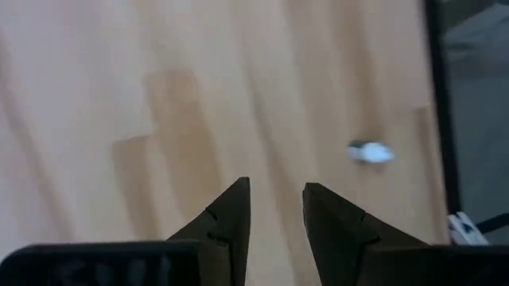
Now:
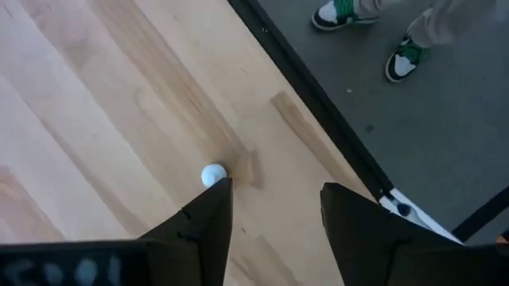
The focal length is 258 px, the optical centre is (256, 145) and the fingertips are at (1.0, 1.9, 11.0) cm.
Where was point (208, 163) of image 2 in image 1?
[358, 139]
